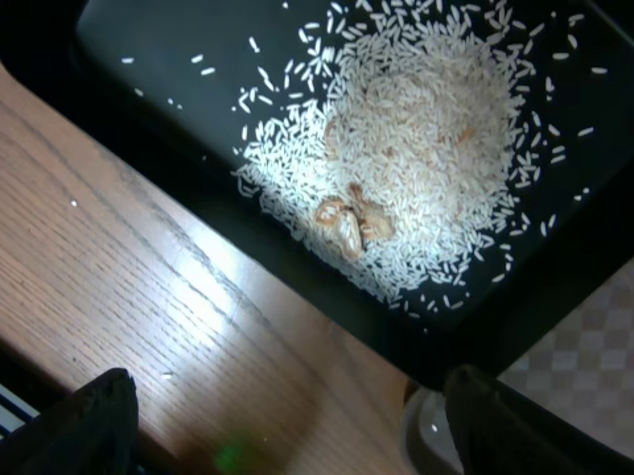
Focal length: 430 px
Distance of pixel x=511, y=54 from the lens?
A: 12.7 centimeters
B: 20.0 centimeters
B
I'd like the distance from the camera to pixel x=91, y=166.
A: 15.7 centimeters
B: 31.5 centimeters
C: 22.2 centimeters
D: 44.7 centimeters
C
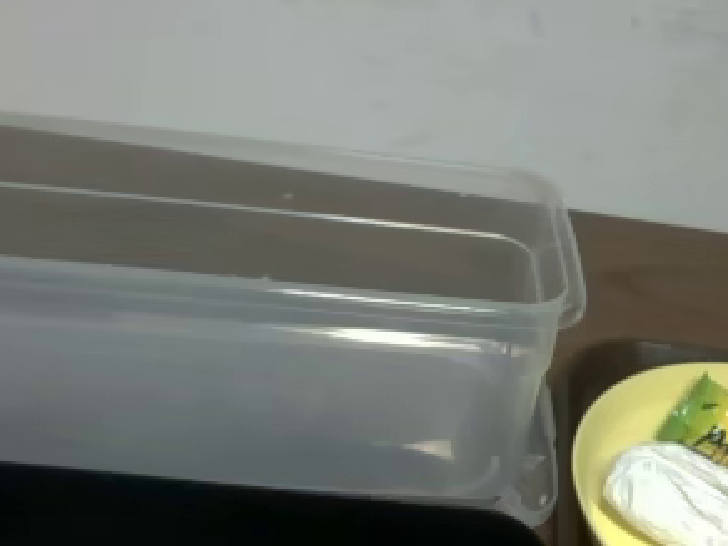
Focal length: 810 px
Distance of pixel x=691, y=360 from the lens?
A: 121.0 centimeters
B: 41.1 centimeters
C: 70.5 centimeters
B
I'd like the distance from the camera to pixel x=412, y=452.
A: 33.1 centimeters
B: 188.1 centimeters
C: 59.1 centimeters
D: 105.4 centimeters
A
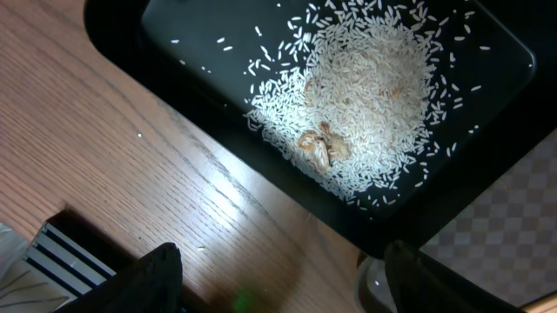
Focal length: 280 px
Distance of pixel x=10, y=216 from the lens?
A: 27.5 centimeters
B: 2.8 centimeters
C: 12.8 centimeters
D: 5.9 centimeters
A
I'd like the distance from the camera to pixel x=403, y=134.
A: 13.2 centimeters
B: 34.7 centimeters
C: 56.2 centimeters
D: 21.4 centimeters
D
